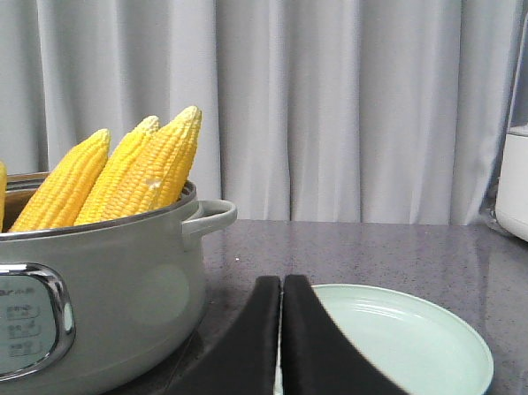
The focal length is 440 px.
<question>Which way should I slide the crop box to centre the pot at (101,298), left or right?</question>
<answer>left</answer>
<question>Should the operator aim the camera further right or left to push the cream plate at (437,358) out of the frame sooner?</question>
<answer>left</answer>
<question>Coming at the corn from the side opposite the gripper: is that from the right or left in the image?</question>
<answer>left</answer>
